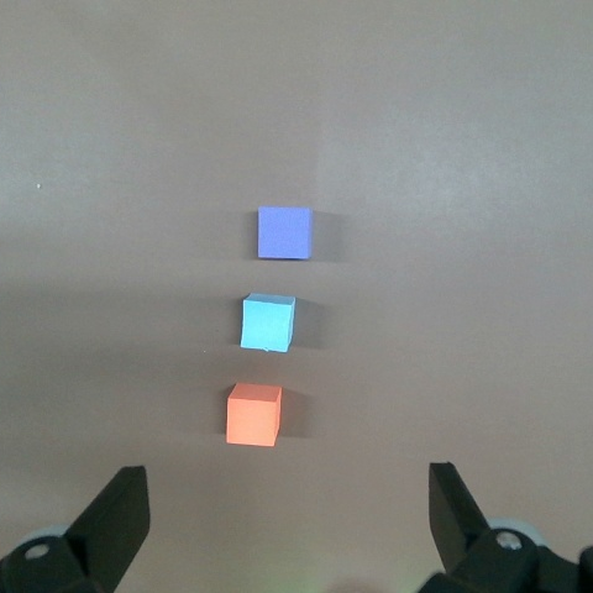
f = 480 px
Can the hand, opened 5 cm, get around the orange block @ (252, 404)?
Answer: No.
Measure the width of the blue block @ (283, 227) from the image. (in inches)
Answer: Around 2.5 in, I'd say.
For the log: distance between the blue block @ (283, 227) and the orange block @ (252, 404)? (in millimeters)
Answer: Straight line: 223 mm.
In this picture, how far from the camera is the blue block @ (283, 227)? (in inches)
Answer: It's about 22.2 in away.
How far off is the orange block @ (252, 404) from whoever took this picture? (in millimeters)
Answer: Estimated at 601 mm.
